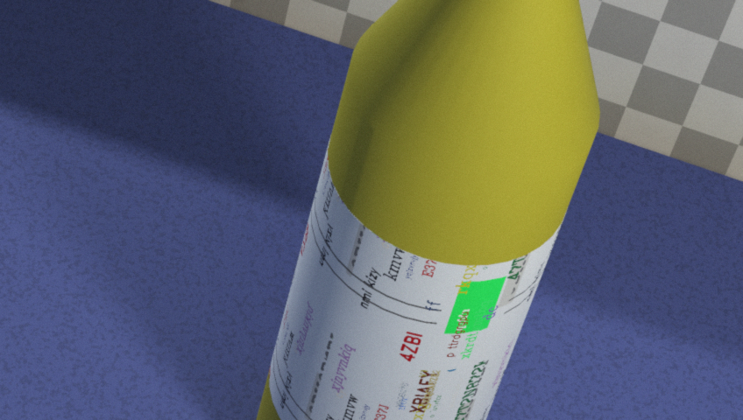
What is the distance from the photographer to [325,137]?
2.953 ft

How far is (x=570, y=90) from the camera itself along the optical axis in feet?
2.088

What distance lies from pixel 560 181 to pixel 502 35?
2.15 inches

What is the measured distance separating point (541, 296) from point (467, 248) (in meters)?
0.213

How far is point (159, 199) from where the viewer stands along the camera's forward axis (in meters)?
0.860

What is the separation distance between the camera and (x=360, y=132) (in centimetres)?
64.9

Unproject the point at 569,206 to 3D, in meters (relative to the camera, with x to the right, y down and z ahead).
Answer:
(0.080, -0.002, 0.901)

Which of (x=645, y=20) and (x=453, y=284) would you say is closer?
(x=453, y=284)

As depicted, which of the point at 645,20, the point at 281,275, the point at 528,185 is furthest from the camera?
the point at 645,20

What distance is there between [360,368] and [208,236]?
0.165 meters

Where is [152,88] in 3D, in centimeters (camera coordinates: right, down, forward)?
(-8.8, -4.9, 90.0)

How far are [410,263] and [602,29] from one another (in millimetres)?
297

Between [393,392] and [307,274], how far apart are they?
0.046 meters

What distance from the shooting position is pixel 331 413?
0.724 meters

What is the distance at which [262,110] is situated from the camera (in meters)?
0.903

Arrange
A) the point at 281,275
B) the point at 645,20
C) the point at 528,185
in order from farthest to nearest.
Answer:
the point at 645,20 → the point at 281,275 → the point at 528,185

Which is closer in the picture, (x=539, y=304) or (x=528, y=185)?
(x=528, y=185)

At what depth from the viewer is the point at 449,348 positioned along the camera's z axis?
0.692 m

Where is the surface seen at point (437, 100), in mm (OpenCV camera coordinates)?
(19, -31, 629)

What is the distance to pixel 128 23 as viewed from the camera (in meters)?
0.922

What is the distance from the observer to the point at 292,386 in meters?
0.735

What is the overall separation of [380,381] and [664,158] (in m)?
0.267
